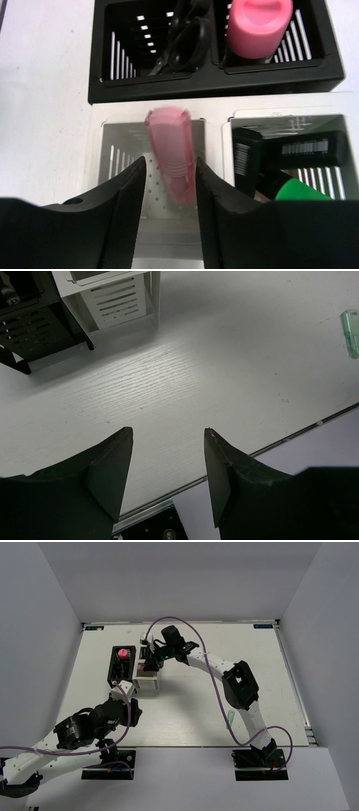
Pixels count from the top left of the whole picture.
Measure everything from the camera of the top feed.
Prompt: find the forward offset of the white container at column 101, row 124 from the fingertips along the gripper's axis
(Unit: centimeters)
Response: about 2.8 centimeters

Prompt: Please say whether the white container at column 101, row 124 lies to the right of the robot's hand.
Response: no

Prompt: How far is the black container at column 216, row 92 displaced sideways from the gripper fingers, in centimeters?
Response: right by 3.3 centimeters

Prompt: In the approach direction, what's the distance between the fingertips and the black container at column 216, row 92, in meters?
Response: about 0.046 meters

